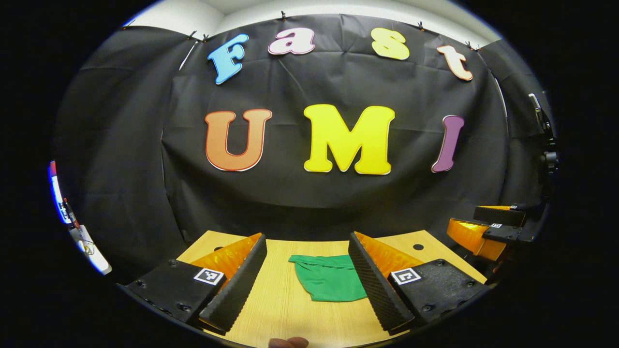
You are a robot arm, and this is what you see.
**Find a green shirt. Give the pixel, then the depth in centimeters.**
(328, 280), 36 centimeters

**Find the distance between the surface at (280, 97) and the camera. Roughly is fine. Tell me briefly.**
It's 47 centimeters away.

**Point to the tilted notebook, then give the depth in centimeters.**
This photo doesn't show any tilted notebook.

